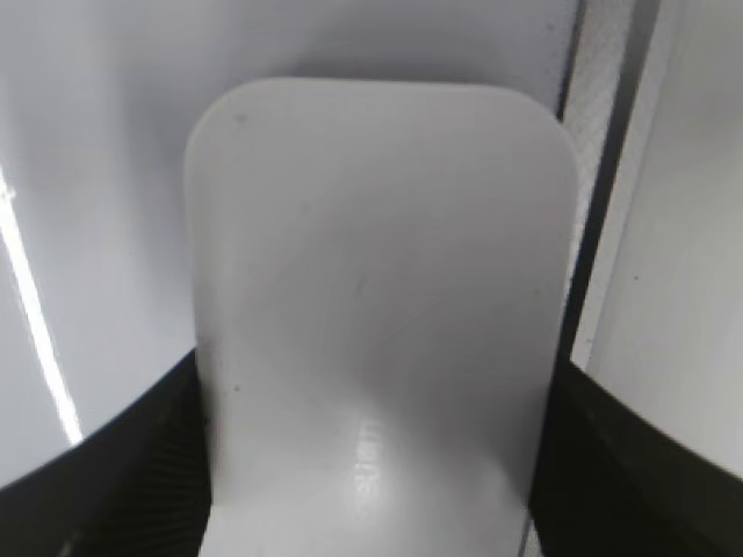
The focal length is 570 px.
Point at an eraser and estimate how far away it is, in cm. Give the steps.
Pixel: (383, 208)
Opposite edges: (195, 317), (561, 317)
Span in pixels = 561 - 195 = 366 px
Real span: about 6.0 cm
Depth = focal length * real span / span in pixels = 570 * 6.0 / 366 = 9.3 cm
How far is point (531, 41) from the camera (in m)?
0.110
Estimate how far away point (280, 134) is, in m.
0.085
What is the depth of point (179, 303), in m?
0.137
